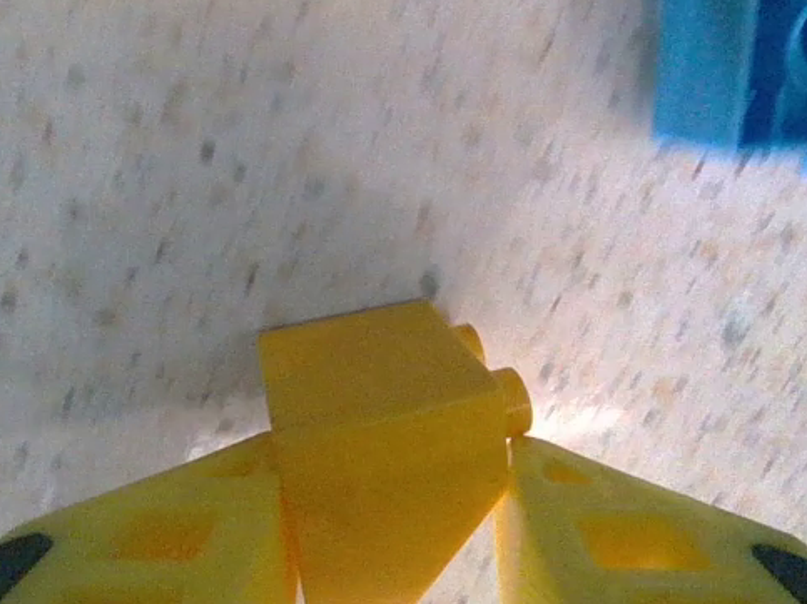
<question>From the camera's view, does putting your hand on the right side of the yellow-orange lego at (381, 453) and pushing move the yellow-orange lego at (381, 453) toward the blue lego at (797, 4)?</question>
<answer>no</answer>
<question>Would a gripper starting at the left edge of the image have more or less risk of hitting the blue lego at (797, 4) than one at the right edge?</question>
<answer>less</answer>
